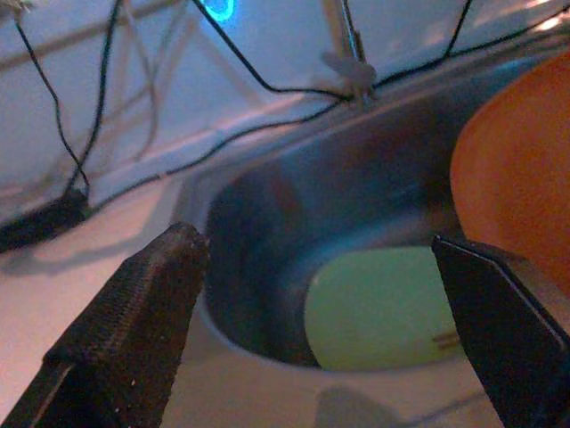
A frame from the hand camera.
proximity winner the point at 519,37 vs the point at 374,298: the point at 374,298
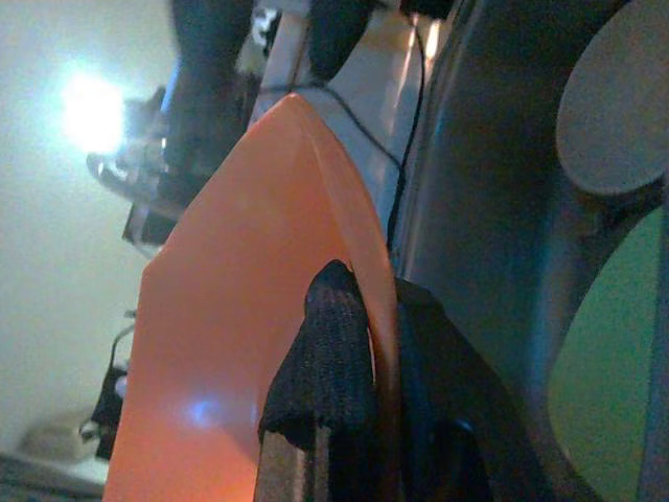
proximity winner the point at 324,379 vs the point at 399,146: the point at 324,379
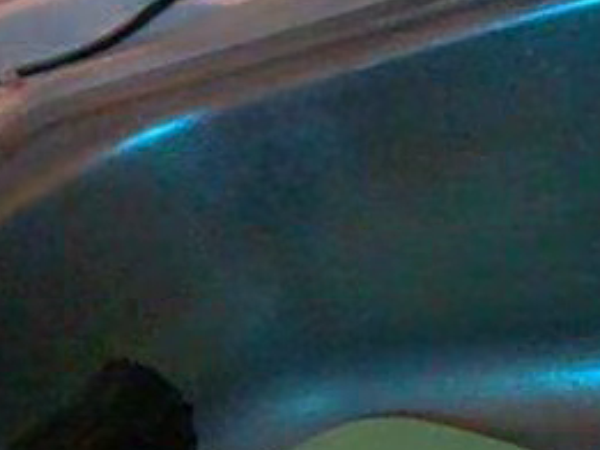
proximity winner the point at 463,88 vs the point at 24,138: the point at 463,88
